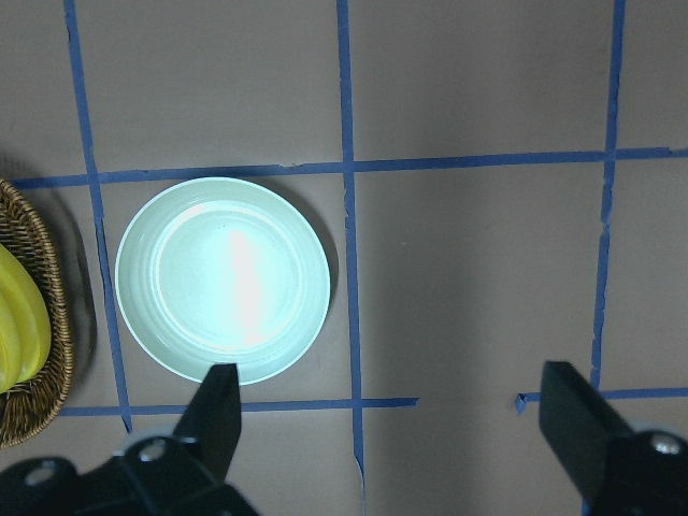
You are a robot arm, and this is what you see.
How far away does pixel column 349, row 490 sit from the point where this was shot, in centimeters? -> Around 53.0cm.
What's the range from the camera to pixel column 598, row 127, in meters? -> Depth: 0.454m.
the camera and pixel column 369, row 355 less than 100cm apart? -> Yep.
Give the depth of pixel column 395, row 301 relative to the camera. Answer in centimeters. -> Close to 48.7cm.
